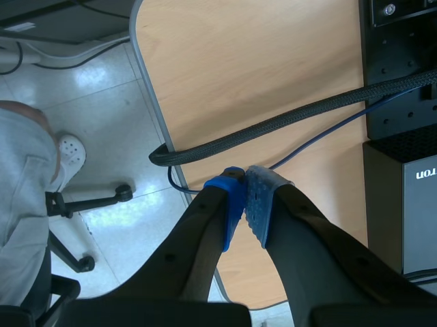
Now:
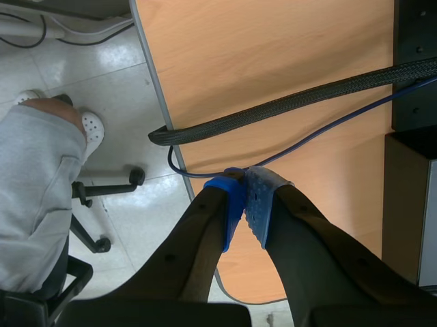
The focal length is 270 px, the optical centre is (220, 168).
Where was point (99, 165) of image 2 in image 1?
[81, 187]
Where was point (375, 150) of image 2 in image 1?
[355, 157]
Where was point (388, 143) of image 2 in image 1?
[365, 150]
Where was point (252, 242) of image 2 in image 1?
[252, 249]
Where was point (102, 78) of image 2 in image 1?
[81, 100]
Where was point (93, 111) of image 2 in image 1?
[73, 133]
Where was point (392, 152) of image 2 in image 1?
[370, 158]
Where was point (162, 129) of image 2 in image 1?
[159, 151]
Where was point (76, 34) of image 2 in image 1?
[52, 58]
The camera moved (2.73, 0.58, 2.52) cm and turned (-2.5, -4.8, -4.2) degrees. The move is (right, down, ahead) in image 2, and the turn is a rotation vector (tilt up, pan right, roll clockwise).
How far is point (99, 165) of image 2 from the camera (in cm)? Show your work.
Same point in image 1: (81, 187)
Lens distortion: small
Without the rotation = (81, 187) rotated by (2.5, 4.8, 4.2) degrees = (108, 166)
Parallax in x = 108 - 99 = 9 px, too small to triangulate
Depth: about 111.9 cm
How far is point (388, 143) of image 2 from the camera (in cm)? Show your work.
Same point in image 1: (365, 150)
Lens distortion: small
Without the rotation = (365, 150) rotated by (2.5, 4.8, 4.2) degrees = (398, 149)
Parallax in x = 398 - 388 = 10 px
Pixels from centre = 398 - 220 = 178 px
Depth = (focal length * move right - pixels from centre * move ahead) / parallax = (270 * 2.73 - 178 * 2.52) / 10 = (737.1 - 448.56) / 10 = 288.54 / 10 = 28.9 cm
